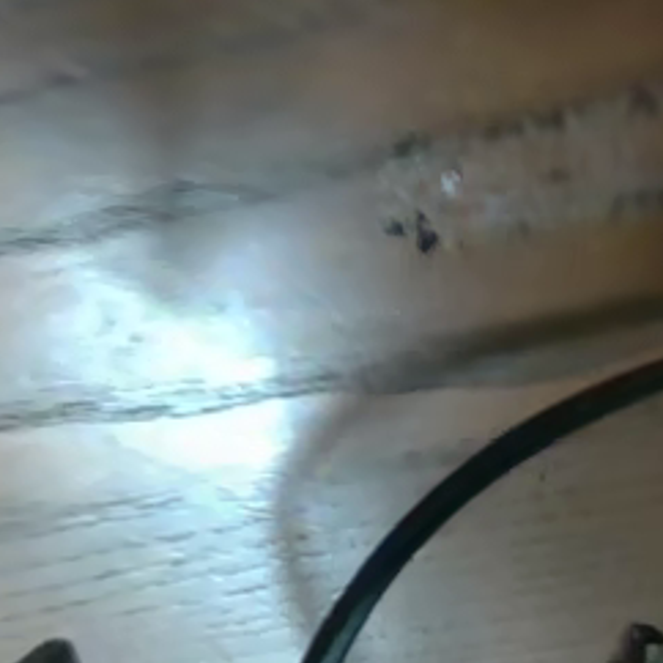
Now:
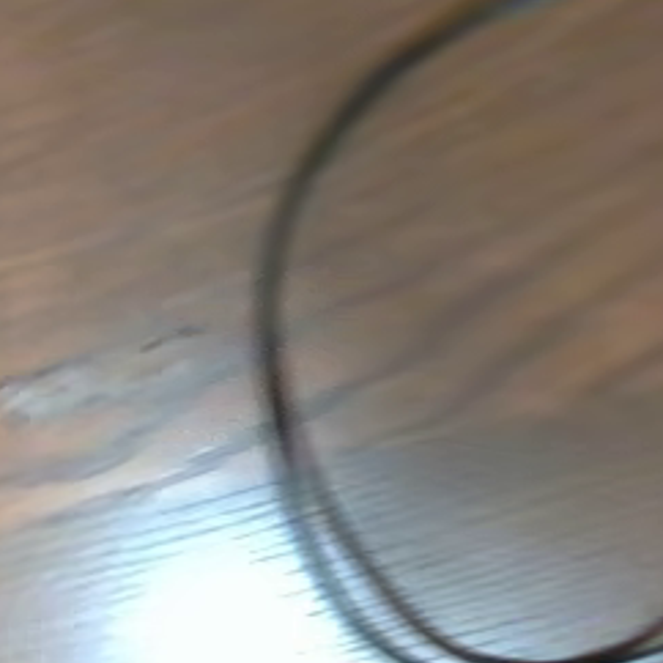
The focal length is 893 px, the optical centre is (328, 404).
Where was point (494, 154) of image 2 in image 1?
out of view
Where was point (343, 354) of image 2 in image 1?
out of view
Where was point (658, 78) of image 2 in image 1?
out of view
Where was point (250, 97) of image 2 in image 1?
out of view
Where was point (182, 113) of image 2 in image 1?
out of view
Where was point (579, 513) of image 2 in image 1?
out of view
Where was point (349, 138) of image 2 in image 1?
out of view
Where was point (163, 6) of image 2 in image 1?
out of view
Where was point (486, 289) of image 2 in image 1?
out of view
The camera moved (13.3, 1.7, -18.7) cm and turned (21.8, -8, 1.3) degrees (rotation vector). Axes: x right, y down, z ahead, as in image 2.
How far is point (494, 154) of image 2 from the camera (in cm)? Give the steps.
Same point in image 1: out of view, so can't triangulate
Depth by eye ≈ 26.4 cm
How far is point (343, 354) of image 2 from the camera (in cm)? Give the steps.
Same point in image 1: out of view, so can't triangulate
Depth by eye ≈ 28.4 cm
